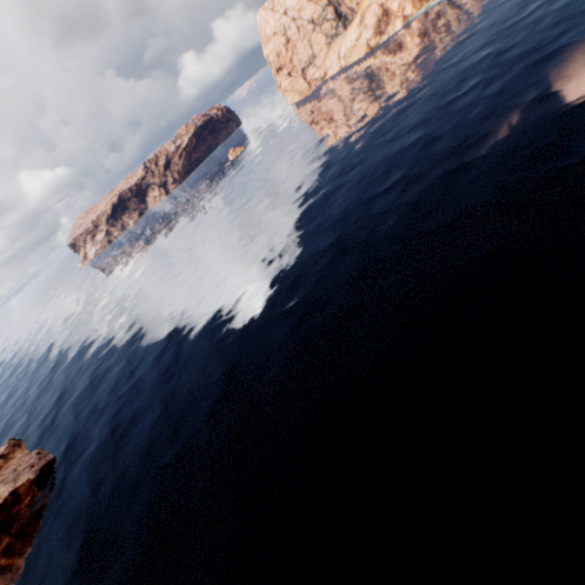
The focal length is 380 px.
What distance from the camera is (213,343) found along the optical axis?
4563cm

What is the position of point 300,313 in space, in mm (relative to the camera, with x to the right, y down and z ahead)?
(826, 2262, 38999)

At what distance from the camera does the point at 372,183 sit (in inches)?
1999

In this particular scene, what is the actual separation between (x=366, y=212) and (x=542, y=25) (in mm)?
37531

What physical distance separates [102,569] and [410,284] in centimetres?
3484

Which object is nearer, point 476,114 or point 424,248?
point 424,248

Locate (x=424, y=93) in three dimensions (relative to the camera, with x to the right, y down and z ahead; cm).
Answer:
(2114, -3185, 6269)

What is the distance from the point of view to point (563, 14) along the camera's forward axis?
52238 mm

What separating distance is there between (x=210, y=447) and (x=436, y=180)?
3562 cm

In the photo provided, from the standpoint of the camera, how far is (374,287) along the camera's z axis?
34842 mm

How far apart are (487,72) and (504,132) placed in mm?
19404

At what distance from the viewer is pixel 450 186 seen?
129 feet

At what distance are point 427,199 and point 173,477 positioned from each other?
36.7 metres

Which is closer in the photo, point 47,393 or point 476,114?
point 476,114

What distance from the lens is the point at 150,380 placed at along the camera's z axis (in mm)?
48720

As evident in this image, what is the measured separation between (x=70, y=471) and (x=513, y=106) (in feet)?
219

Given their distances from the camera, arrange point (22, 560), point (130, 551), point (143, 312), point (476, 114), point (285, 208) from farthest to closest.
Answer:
point (143, 312), point (285, 208), point (476, 114), point (22, 560), point (130, 551)

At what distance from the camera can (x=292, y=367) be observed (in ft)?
110

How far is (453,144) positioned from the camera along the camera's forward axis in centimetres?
4510

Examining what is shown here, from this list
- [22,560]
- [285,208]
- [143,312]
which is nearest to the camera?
[22,560]

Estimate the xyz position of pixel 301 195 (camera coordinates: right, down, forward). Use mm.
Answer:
(1505, -15879, 63340)

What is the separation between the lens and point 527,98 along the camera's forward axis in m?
42.5

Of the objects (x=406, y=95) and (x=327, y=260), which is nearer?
(x=327, y=260)
